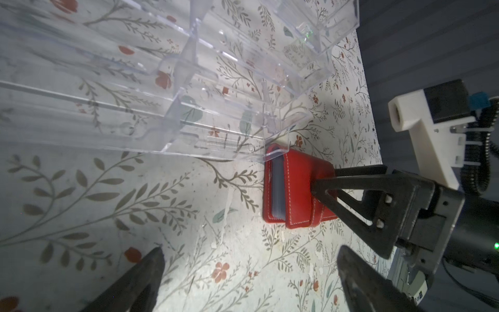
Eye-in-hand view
The separation between the fingertips and the red card holder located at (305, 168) measures 10 cm.
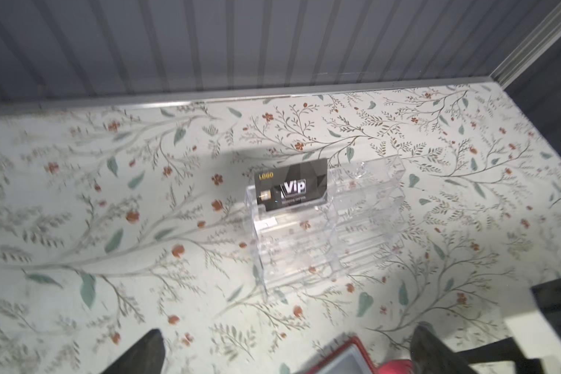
The separation between the fingertips and the red card holder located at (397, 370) measures 27 cm.
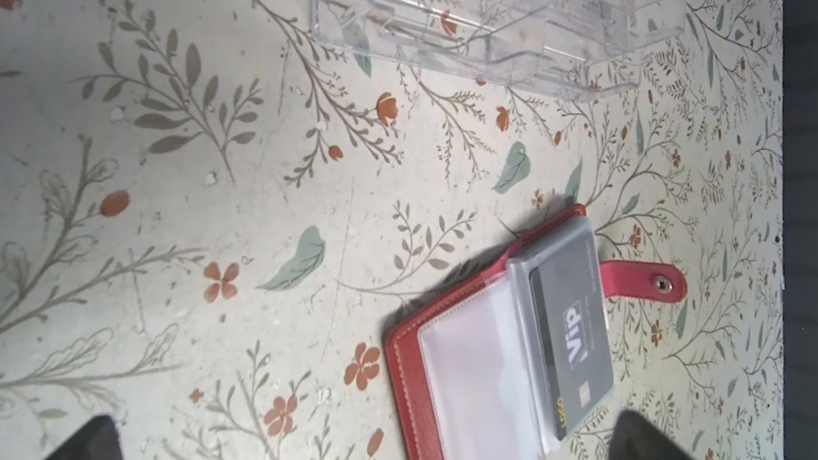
The separation between the fingertips and the dark credit card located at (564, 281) measures 18 cm.
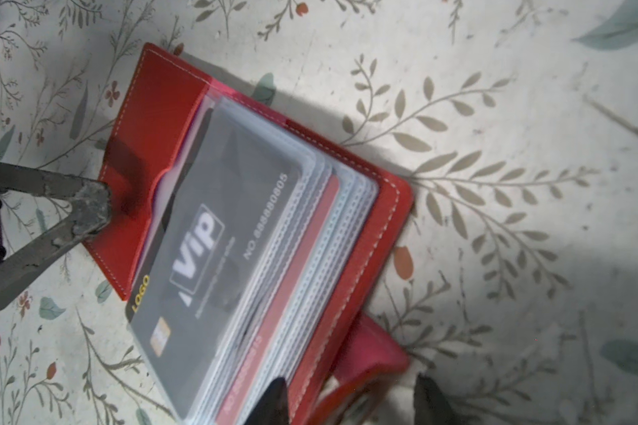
The separation between the fingertips and the red card holder located at (167, 91) measures 14 cm.
